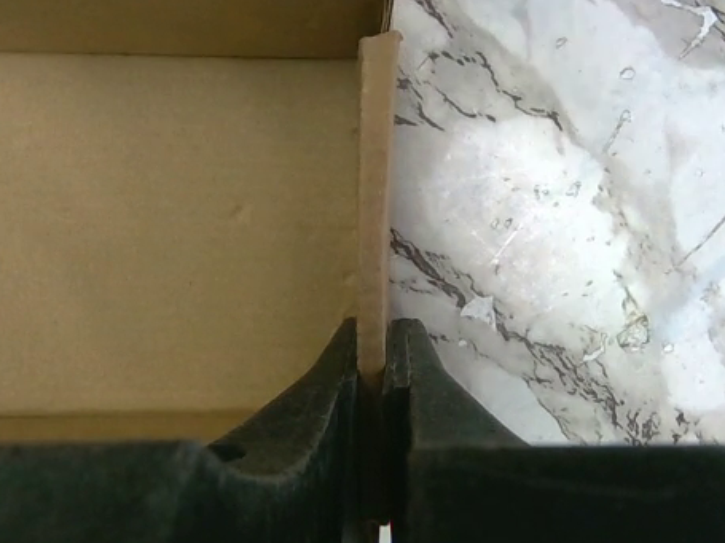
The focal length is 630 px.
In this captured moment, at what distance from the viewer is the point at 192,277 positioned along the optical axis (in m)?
0.16

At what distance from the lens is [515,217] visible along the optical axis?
0.16 meters

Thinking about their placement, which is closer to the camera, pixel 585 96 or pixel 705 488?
pixel 705 488

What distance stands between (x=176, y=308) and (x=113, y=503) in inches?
5.08

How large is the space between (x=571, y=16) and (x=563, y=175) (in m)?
0.04

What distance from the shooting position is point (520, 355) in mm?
166

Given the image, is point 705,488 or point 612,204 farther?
point 612,204

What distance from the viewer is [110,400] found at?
16.2 cm

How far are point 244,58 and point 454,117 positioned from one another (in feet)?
0.17

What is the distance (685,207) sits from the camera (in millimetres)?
156

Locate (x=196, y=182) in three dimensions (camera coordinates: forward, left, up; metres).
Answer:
(0.153, 0.039, 0.021)

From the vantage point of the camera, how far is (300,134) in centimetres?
15.0

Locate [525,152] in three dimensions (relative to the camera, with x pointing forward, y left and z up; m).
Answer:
(0.153, -0.041, 0.030)

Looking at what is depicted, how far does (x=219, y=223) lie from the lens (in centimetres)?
15.4

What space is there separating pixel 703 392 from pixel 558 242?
0.201 feet

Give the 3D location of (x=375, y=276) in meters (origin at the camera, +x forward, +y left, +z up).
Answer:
(0.118, -0.003, -0.001)

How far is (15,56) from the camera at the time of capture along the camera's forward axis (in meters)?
0.15

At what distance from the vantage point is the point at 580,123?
152 mm

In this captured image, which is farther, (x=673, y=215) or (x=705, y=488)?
(x=673, y=215)

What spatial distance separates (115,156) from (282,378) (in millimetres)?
67

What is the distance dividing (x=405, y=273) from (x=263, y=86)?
0.06 m
